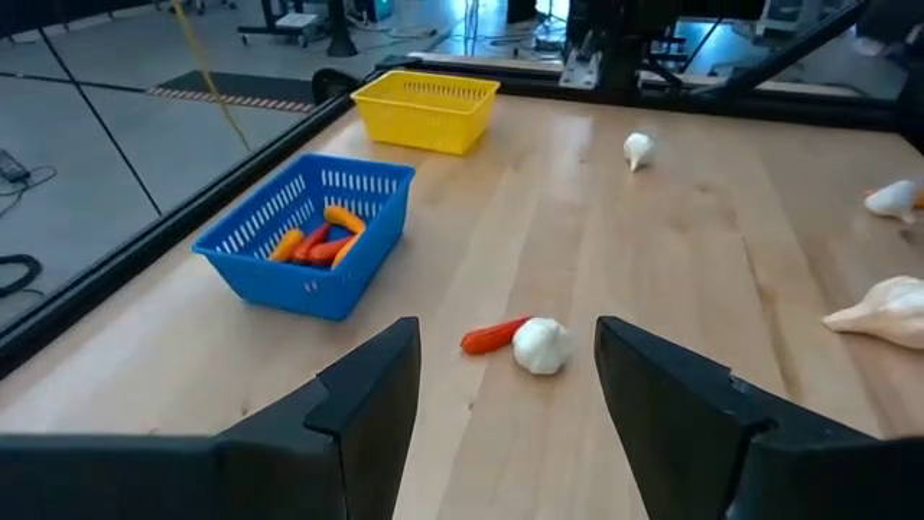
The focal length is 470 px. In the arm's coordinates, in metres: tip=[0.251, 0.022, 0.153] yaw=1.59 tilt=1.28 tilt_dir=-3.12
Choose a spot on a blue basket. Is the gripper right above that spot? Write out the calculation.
Blue basket: at (311, 246)
Going straight down, the gripper lands: below the image
Gap right in the image: about -0.141 m
Gap up in the image: about 0.247 m
Image right, in the arm's axes = (cos(yaw), sin(yaw)) = (cos(1.59), sin(1.59)) = (-0.019, 1.000)
Image up, in the arm's axes = (-sin(yaw), cos(yaw)) = (-1.000, -0.019)
Move = gap right * image right + gap up * image up = -0.141 * (-0.019, 1.000) + 0.247 * (-1.000, -0.019) = (-0.244, -0.146) m
Target = tip + move = (0.251, 0.022) + (-0.244, -0.146) = (0.007, -0.124) m
Distance to move = sqrt((-0.244)^2 + (-0.146)^2) = 0.284 m
Lined up (within 0.02 m)? 0.284 >= 0.02, so no
